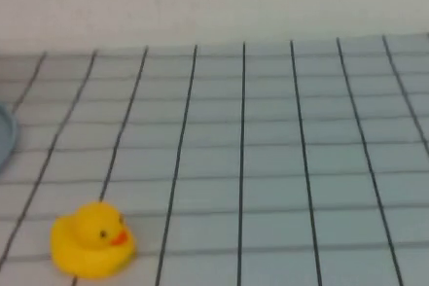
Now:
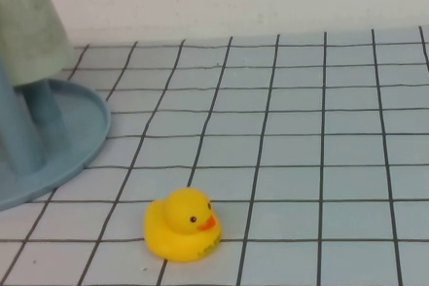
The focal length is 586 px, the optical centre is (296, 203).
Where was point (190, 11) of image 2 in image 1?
[102, 20]
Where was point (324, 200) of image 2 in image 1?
[244, 212]
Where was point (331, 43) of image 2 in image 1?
[250, 53]
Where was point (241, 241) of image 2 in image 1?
[158, 256]
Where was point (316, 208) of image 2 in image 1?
[236, 220]
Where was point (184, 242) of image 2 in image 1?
[95, 259]
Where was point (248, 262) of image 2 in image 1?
[165, 276]
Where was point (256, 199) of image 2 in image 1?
[173, 212]
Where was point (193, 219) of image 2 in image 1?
[102, 234]
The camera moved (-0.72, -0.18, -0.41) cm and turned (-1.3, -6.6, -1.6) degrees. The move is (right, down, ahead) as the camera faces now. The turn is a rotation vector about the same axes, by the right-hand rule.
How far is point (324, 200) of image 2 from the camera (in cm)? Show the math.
Match in image 1: (244, 212)
Lens distortion: small
With the camera's turn undone = (244, 212) rotated by (1.3, 6.6, 1.6) degrees = (312, 198)
Disparity in x = 312 - 324 = -12 px
Pixels from centre = 312 - 296 = 16 px
Depth = (focal length * move right - pixels from centre * move ahead) / disparity = (586 * (-0.72) - 16 * (-0.41)) / (-12) = (-421.92 - (-6.56)) / (-12) = -415.36 / (-12) = 34.6 cm
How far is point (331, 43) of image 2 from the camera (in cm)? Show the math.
Match in image 1: (250, 53)
Lens distortion: small
With the camera's turn undone = (250, 53) rotated by (1.3, 6.6, 1.6) degrees = (322, 39)
Disparity in x = 322 - 331 = -9 px, too small to triangulate
Estimated depth ~ 47.8 cm
